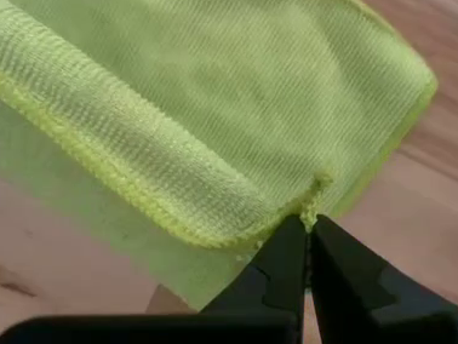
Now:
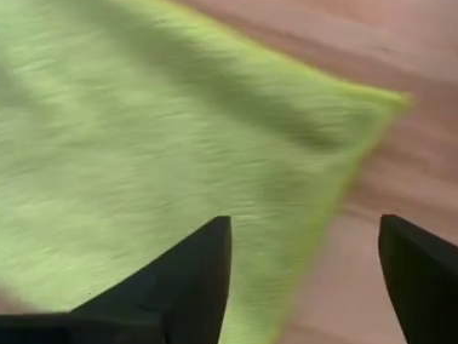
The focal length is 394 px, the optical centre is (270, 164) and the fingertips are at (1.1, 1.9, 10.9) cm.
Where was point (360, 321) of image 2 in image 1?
[395, 246]
